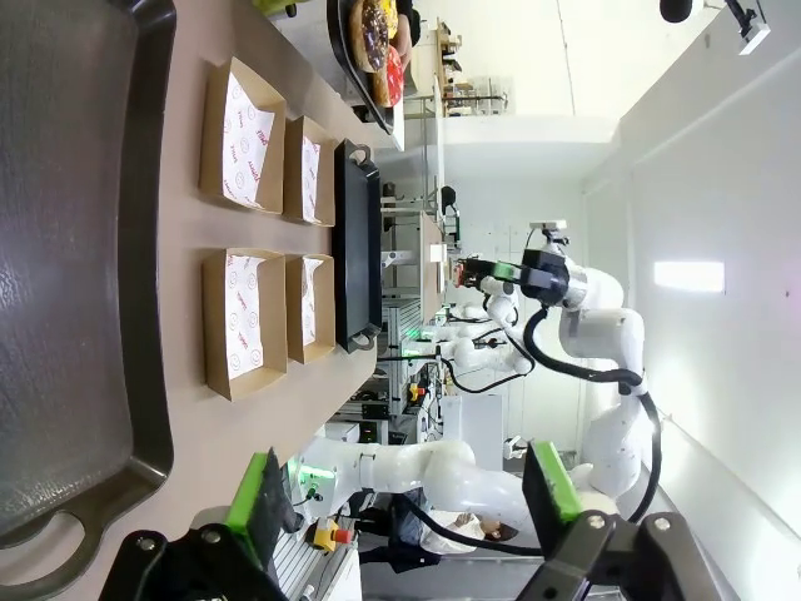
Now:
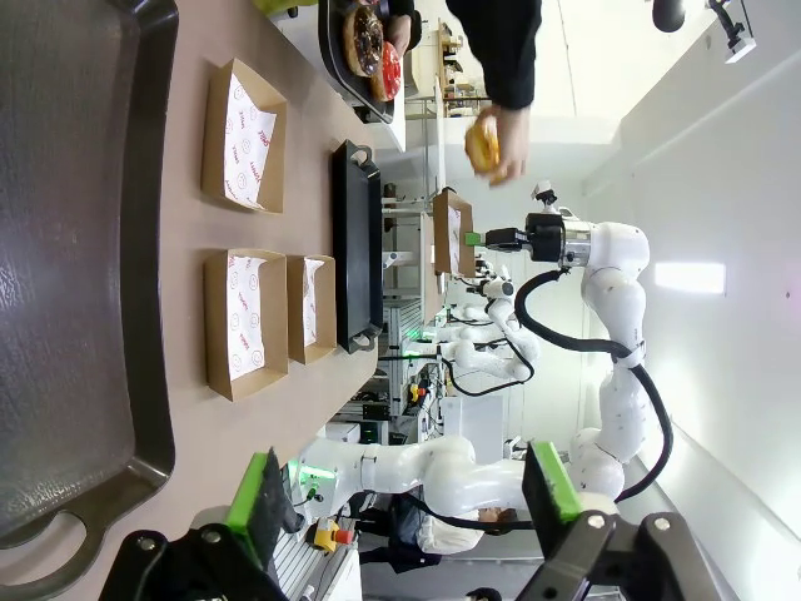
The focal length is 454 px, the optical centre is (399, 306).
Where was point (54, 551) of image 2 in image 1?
[52, 551]
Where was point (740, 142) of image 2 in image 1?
[739, 140]
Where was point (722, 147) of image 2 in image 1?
[722, 145]
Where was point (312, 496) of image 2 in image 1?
[311, 495]
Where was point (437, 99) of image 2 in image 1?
[436, 98]
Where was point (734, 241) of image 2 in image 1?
[733, 239]
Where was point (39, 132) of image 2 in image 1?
[37, 131]
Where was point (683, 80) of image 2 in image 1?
[683, 79]
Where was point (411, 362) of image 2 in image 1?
[410, 362]
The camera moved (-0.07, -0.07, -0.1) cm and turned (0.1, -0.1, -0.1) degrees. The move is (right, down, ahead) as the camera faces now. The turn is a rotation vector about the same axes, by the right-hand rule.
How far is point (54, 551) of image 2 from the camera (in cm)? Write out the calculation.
Match in image 1: (52, 551)
Lens distortion: too large to triangulate
Estimated depth ≈ 19.1 cm
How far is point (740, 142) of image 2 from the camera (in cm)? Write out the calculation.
Match in image 1: (739, 140)
Lens distortion: too large to triangulate
Estimated depth ≈ 191.6 cm
